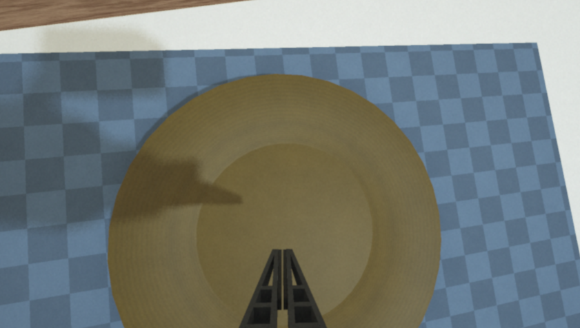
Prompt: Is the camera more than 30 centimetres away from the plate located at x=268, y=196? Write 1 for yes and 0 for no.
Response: 0

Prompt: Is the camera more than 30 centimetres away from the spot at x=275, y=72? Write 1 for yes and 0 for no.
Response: 0

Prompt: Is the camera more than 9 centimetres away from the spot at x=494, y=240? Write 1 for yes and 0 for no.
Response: 1

